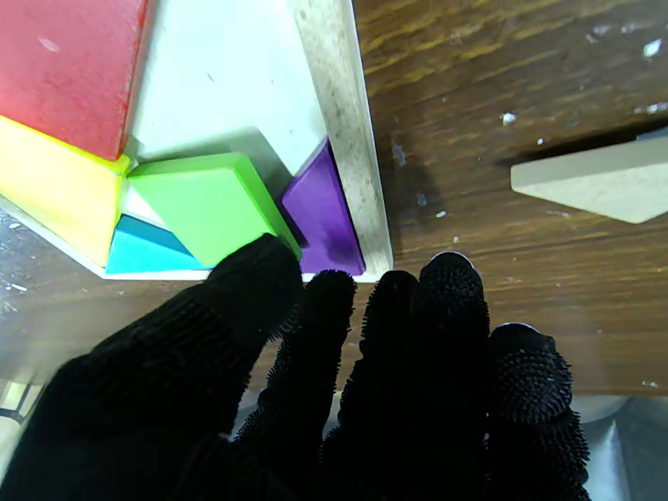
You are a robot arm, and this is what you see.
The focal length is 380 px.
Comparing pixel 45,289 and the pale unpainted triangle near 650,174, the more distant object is pixel 45,289.
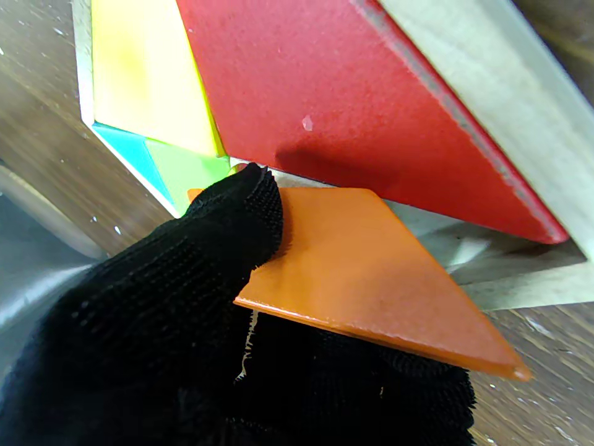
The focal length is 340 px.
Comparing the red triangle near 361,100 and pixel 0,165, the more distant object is pixel 0,165.
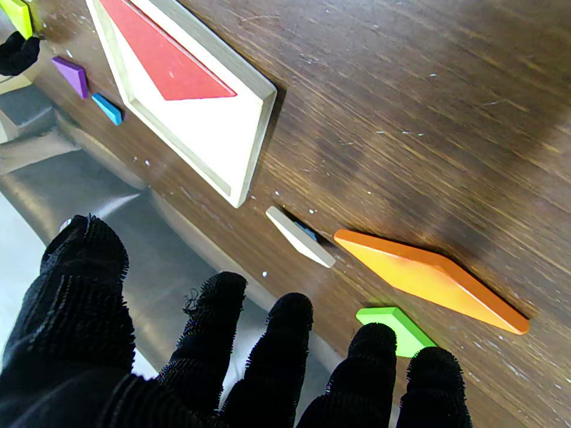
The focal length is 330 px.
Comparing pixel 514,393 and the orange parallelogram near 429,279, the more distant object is pixel 514,393.
